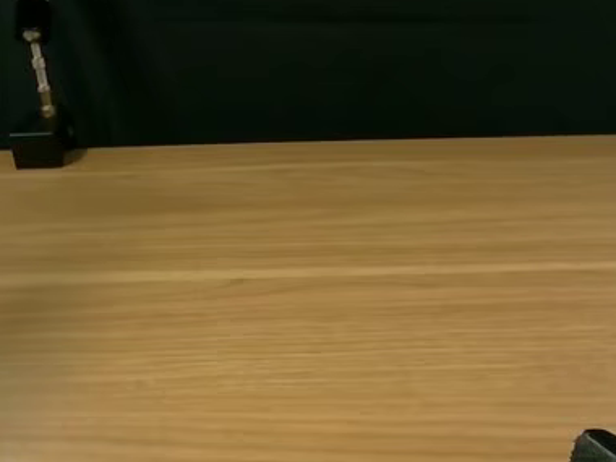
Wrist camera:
Give me the depth of pixel [175, 201].
(A) 51.2 cm
(B) 31.4 cm
A
How far does the camera sit from pixel [287, 26]?
(A) 67.3 cm
(B) 47.6 cm
(C) 95.1 cm
A
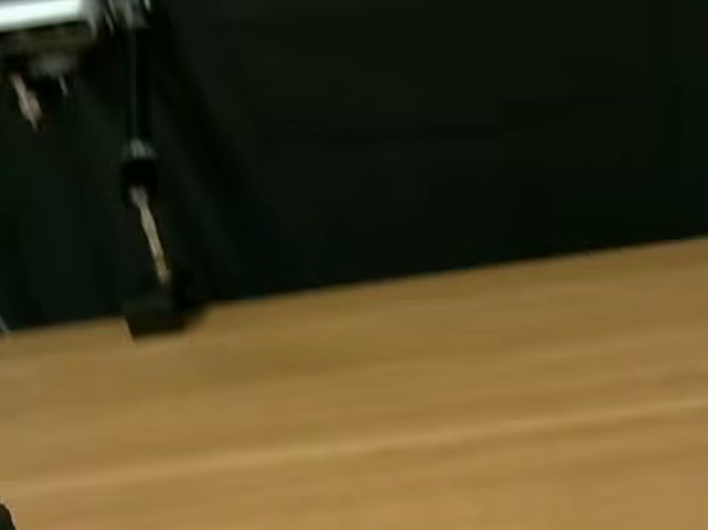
Give me the depth of pixel [501, 263].
(A) 226.9 cm
(B) 74.4 cm
(C) 129.9 cm
B
How far does the camera sit from pixel [591, 395]?
(A) 44.3 cm
(B) 23.4 cm
(C) 12.3 cm
A
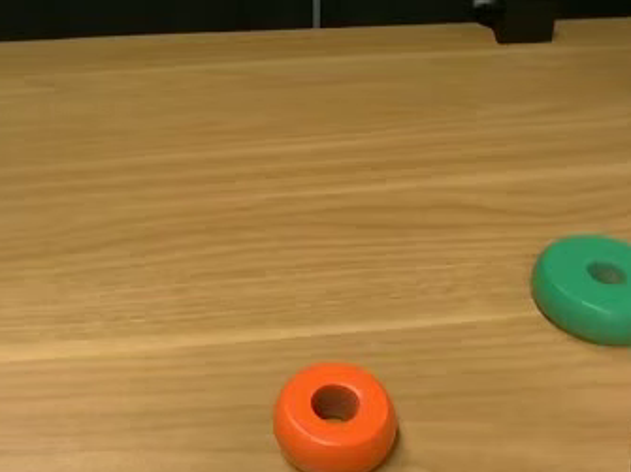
Give me the depth of pixel [571, 132].
(A) 168.3 cm
(B) 89.1 cm
(C) 47.2 cm
C
How far does the camera sit from pixel [283, 94]?
(A) 99.9 cm
(B) 199.0 cm
(C) 25.2 cm
(D) 50.1 cm
D
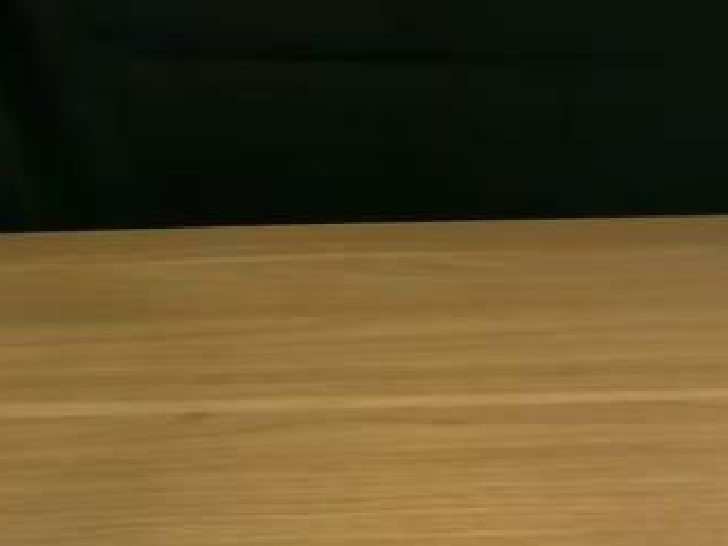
Give me the depth of pixel [183, 176].
(A) 71.0 cm
(B) 45.0 cm
A
How far does the camera sit from pixel [185, 149]?
(A) 14.5 cm
(B) 70.2 cm
(C) 31.9 cm
B
